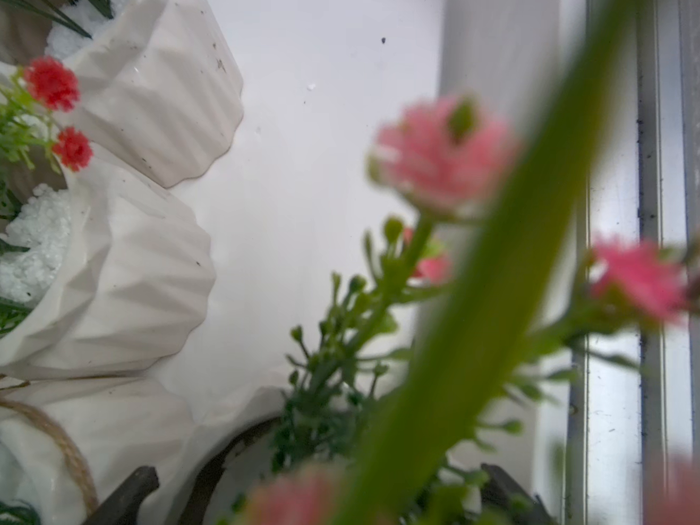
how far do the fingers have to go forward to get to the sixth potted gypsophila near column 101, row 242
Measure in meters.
0.042 m

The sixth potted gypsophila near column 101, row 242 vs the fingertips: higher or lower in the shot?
higher

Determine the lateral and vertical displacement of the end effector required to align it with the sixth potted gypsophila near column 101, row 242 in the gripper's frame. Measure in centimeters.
left by 6.6 cm / up by 4.8 cm

